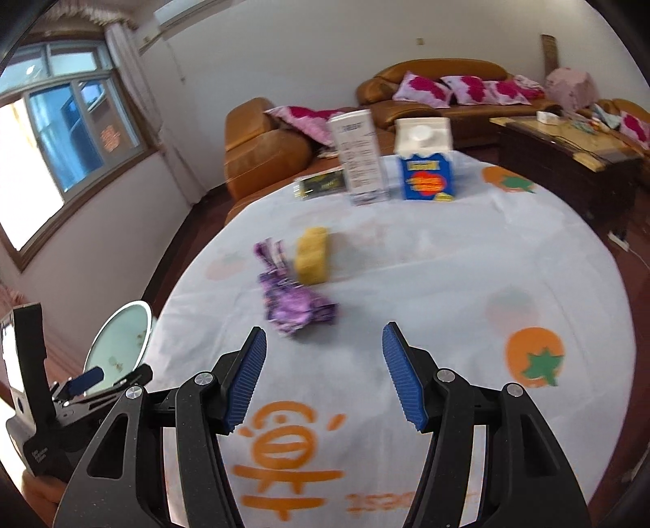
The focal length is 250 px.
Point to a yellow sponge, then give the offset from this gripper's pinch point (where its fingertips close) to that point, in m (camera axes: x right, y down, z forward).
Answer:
(312, 260), offset (-0.011, -0.043, 0.126)

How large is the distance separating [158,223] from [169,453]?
2111mm

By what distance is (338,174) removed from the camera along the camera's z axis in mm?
402

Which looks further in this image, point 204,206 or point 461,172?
point 204,206

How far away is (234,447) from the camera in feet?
0.450

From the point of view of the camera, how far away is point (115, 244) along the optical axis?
123.8cm

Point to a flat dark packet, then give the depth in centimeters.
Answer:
(321, 184), 40.4 centimeters

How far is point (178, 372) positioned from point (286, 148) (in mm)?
1193

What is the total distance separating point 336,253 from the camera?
0.950 ft

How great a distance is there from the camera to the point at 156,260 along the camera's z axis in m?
1.654

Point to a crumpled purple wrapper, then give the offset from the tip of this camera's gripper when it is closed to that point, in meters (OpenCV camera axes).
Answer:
(290, 302), offset (-0.027, -0.006, 0.080)

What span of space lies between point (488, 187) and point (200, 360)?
42.1 cm

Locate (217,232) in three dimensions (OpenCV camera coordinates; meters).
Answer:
(-0.897, -0.298, 2.021)

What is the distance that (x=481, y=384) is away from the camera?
13.5 cm

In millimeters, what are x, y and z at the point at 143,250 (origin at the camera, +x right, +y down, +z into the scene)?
(-1322, -118, 1521)

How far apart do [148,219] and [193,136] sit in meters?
1.102

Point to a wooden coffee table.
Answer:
[569, 154]

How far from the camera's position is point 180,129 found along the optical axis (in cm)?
203.9

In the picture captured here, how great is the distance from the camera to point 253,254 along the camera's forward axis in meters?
0.337

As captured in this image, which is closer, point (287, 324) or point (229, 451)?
point (229, 451)

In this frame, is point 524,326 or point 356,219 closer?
point 524,326

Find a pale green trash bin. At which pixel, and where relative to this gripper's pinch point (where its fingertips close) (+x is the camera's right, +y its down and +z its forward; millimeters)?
(118,345), offset (-421, 127, 242)
